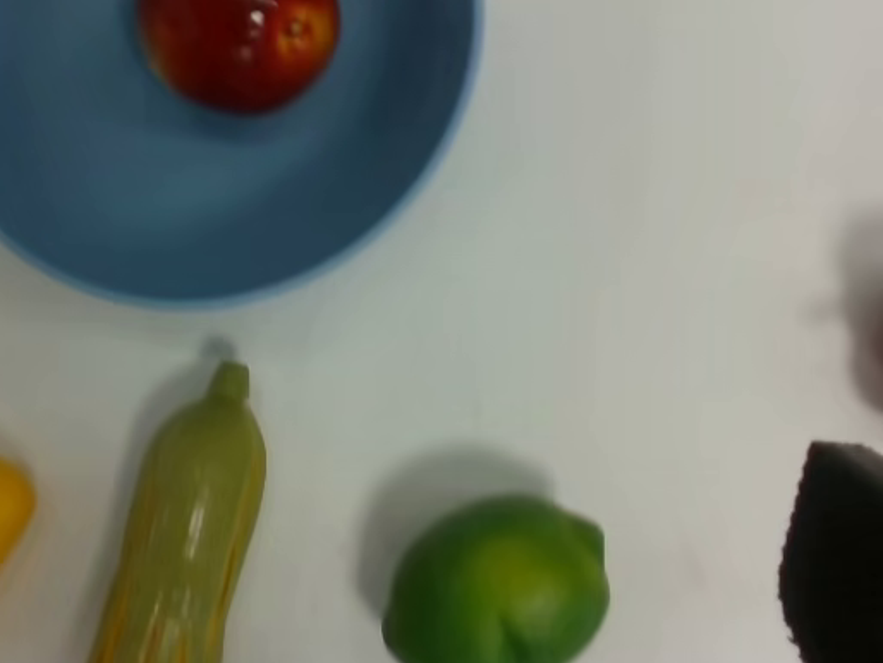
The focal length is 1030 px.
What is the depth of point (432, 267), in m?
0.415
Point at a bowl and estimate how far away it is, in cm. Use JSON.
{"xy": [145, 196], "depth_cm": 43.1}
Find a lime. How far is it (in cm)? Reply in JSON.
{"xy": [499, 591], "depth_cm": 34.7}
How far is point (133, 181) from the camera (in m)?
0.433
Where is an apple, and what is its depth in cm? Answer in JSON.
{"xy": [239, 12], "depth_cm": 37.4}
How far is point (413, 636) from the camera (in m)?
0.367
